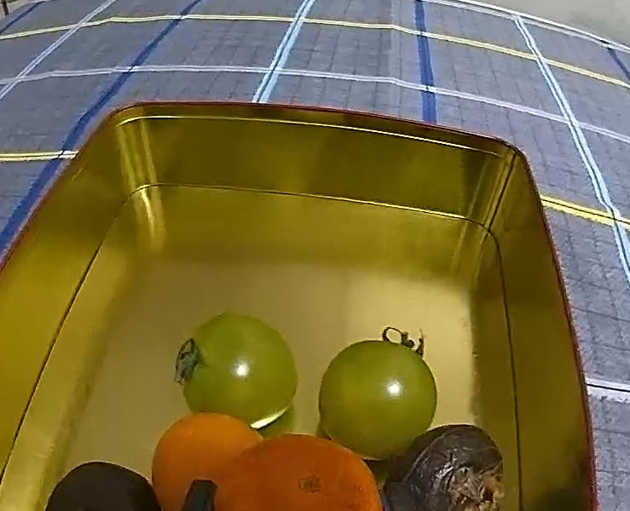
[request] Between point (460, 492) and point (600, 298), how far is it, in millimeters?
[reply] Roughly 142 millimeters.
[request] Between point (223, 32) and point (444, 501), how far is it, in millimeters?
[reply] Roughly 380 millimeters.
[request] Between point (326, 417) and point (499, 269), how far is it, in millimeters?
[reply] Roughly 111 millimeters.
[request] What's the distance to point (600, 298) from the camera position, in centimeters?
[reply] 21.5 centimeters, roughly.
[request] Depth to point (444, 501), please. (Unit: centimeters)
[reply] It's about 11.7 centimeters away.
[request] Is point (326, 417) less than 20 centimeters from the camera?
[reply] yes
